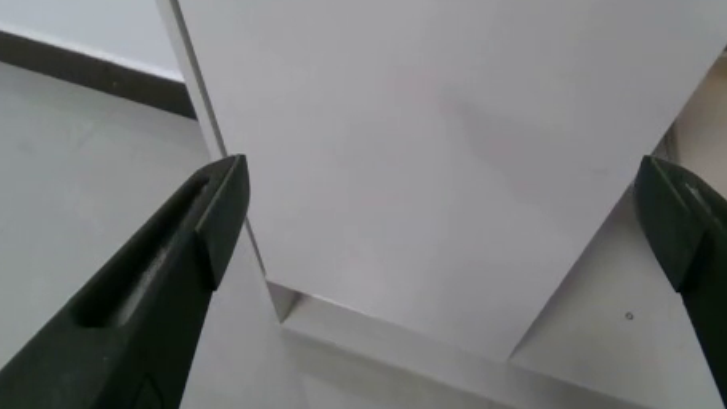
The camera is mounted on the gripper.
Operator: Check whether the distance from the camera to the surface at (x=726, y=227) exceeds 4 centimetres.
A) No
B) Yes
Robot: B
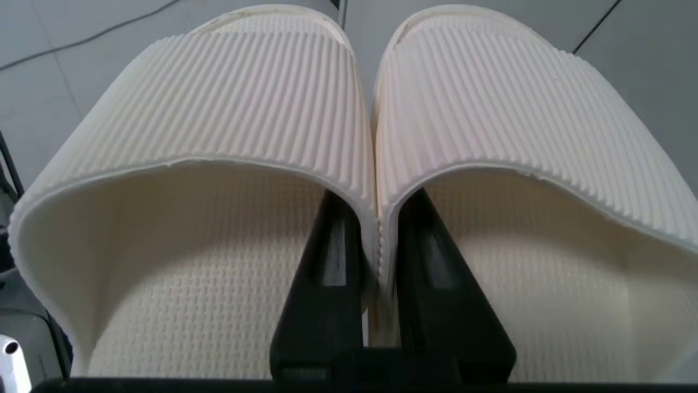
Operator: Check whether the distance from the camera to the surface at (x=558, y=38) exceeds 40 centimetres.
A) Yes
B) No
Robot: B
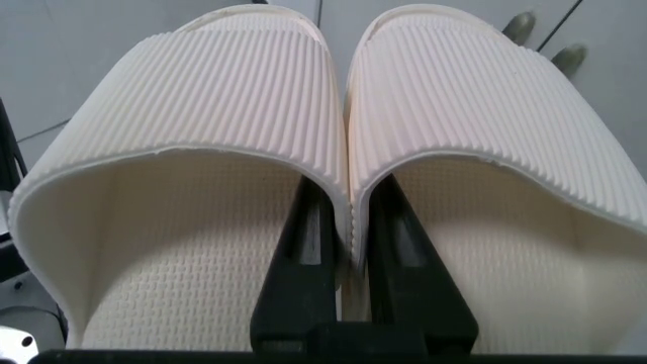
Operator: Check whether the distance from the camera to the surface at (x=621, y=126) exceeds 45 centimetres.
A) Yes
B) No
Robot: B
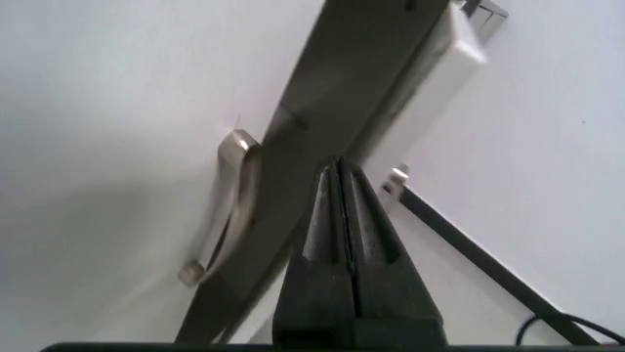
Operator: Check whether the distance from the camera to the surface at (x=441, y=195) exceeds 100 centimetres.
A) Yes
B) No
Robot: B
